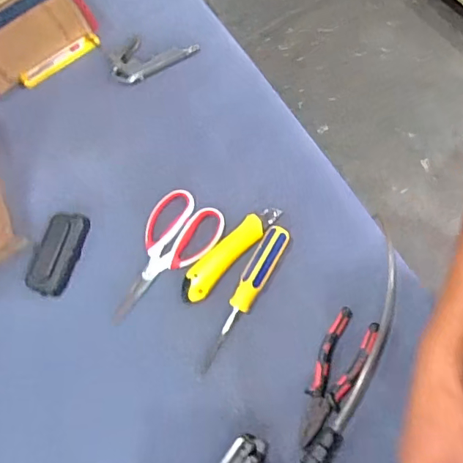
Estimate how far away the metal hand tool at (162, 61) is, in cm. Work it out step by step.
Opposite edges: (118, 82), (196, 43)
Actual size parallel to the image plane ≈ 13.9 cm
Size in pixels = √((196 - 118)² + (82 - 43)²) = 87 px
Focal length ≈ 460 px
Distance = focal length × actual size / size in pixels = 460 × 13.9 / 87 = 73.5 cm
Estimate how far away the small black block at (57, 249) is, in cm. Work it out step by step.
Opposite edges: (76, 213), (38, 294)
Actual size parallel to the image plane ≈ 11.9 cm
Size in pixels = √((76 - 38)² + (294 - 213)²) = 89 px
Distance = focal length × actual size / size in pixels = 460 × 11.9 / 89 = 61.5 cm
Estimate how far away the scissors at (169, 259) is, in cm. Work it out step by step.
Opposite edges: (115, 319), (222, 213)
Actual size parallel to the image plane ≈ 19.5 cm
Size in pixels = √((222 - 115)² + (319 - 213)²) = 151 px
Distance = focal length × actual size / size in pixels = 460 × 19.5 / 151 = 59.4 cm
